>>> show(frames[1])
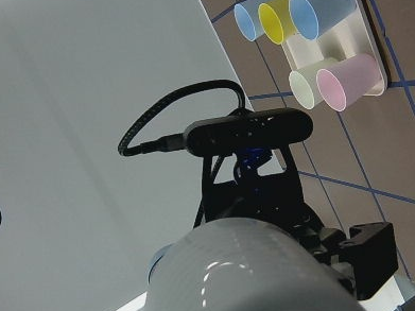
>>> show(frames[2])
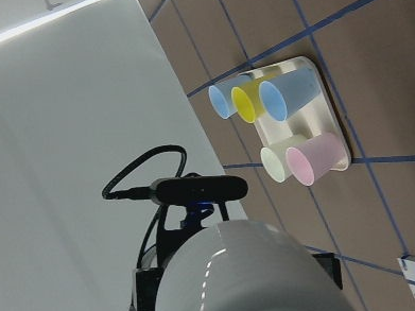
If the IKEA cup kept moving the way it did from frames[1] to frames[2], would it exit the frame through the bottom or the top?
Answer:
the bottom
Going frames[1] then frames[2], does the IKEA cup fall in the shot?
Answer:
yes
